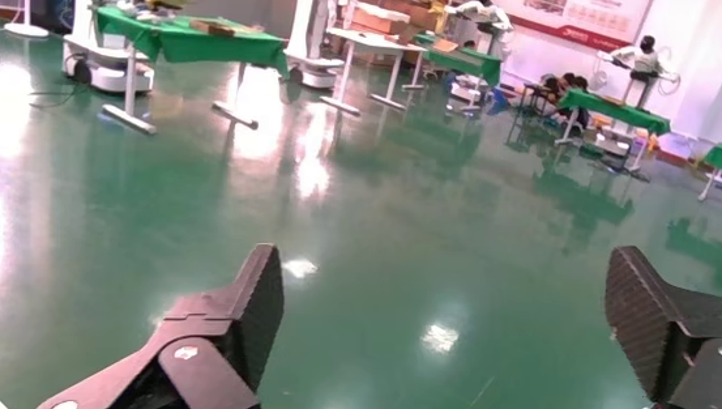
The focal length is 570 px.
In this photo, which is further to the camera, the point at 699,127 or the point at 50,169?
the point at 699,127

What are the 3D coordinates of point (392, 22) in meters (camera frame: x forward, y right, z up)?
(5.283, 0.296, 1.652)

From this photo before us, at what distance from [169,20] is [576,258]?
98.03 inches

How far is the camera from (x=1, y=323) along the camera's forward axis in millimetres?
1695

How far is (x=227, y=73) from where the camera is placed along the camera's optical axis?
4.686 metres

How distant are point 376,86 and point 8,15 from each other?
109.61 inches

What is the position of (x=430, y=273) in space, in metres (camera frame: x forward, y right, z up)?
(2.507, 0.310, -0.308)

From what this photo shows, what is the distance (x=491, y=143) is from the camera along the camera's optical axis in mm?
4510

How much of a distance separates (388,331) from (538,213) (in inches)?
66.09

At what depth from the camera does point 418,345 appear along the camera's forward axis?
80.06 inches

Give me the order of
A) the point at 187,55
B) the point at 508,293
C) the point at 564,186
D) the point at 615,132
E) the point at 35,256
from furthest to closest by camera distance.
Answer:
the point at 615,132
the point at 564,186
the point at 187,55
the point at 508,293
the point at 35,256

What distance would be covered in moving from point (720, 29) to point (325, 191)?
4492mm

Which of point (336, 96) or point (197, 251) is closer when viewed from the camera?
point (197, 251)

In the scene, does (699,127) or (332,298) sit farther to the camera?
(699,127)

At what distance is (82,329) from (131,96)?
5.836 feet

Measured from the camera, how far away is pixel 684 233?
384.6cm

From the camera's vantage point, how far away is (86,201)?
2.411 meters

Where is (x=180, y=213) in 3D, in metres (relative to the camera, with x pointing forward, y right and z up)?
(2.479, -0.756, -0.042)

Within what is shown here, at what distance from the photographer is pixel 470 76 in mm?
5682

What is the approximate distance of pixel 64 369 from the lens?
1575 mm

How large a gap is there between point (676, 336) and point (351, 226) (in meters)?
2.651

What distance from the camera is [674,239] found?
3701mm

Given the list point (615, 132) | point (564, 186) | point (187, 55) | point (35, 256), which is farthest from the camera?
point (615, 132)
